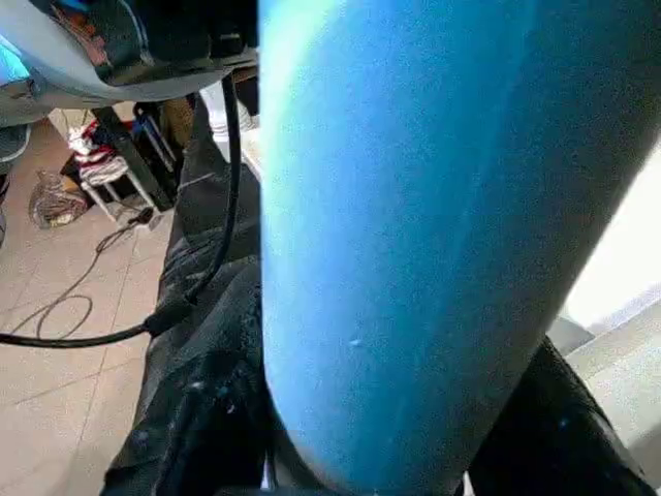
Operator: Looking at this photo, what's the depth of the spot at pixel (448, 39), in mm? Leave out the unit.
Robot: 35
Operator: In this picture, how far from the camera is the spot at pixel (476, 102), in mm? Leave out the unit.
Robot: 37
Operator: What is the distance between the camera and the spot at pixel (450, 84), in mm? Leave out the unit.
Robot: 36
Operator: checking depth order, the spot at pixel (233, 328) or the spot at pixel (486, 222) nearer the camera?
Robot: spot at pixel (486, 222)
Operator: Looking at this photo, what's the depth of the spot at pixel (522, 147), in mm? Leave out the unit.
Robot: 39
Operator: I'd like the distance from the camera to the spot at pixel (478, 157). (Unit: mm) Leave out the unit.
Robot: 39
